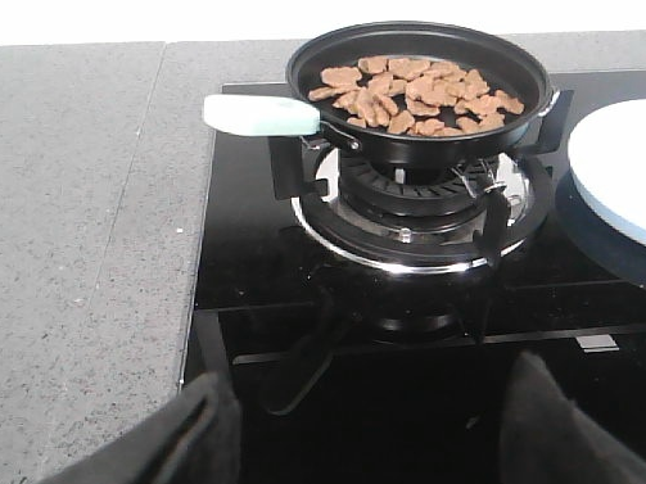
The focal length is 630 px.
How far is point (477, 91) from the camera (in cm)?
42.2
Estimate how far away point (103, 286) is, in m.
0.389
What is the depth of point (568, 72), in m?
0.611
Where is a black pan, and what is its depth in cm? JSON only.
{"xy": [509, 69], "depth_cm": 43.3}
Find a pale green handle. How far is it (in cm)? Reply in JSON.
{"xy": [238, 114], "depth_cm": 29.3}
